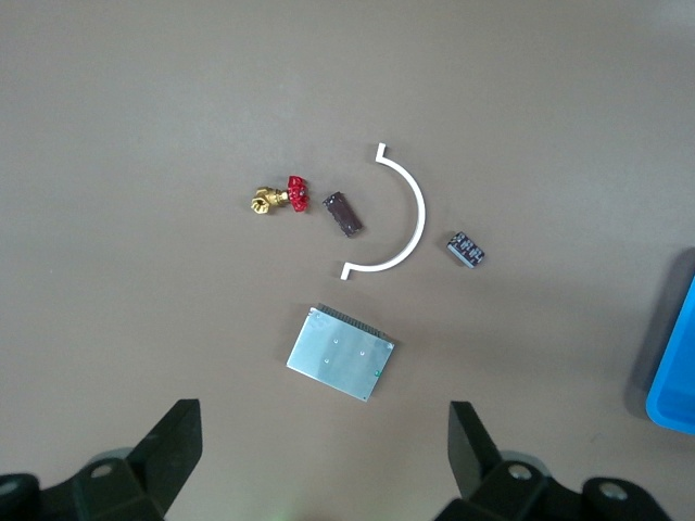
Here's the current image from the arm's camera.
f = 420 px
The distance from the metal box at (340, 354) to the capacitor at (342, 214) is 0.20 m.
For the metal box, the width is 0.13 m.
